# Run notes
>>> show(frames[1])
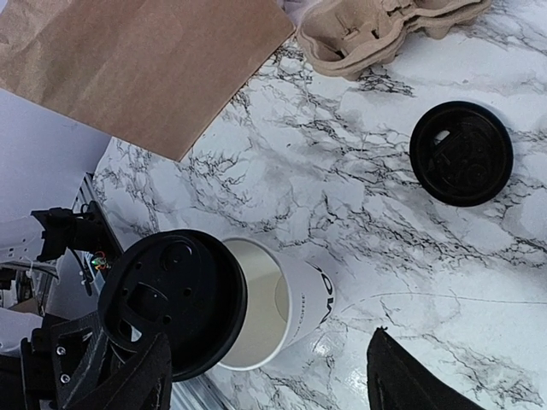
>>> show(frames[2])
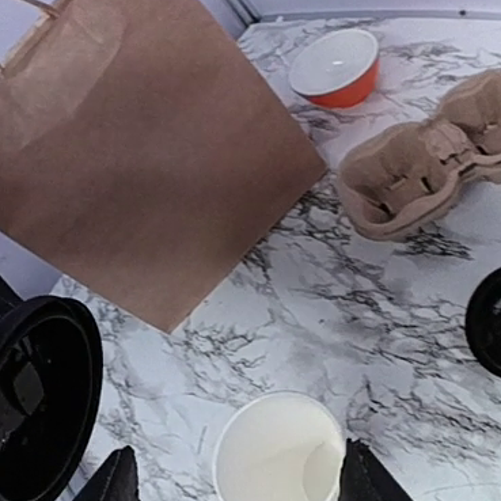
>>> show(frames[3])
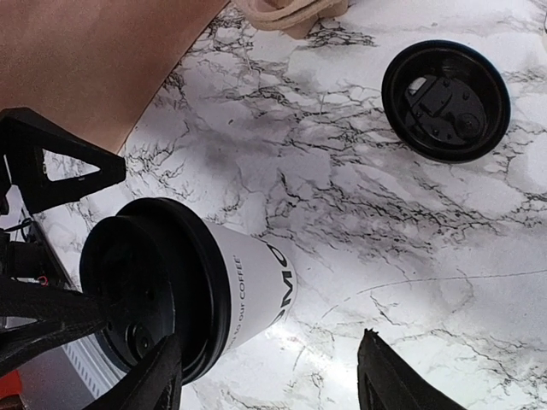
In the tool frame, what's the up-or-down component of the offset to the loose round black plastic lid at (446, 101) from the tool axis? up by 7.6 centimetres
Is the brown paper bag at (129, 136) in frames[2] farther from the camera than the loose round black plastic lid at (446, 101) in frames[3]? yep
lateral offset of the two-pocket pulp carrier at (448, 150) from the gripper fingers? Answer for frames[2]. right by 17.8 centimetres
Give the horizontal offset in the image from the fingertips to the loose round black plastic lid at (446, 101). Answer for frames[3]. right by 12.4 centimetres
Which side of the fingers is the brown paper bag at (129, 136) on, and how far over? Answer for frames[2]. left by 8.6 centimetres
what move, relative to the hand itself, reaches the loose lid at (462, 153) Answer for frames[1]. right by 16.6 centimetres, up by 3.2 centimetres, forward by 14.5 centimetres
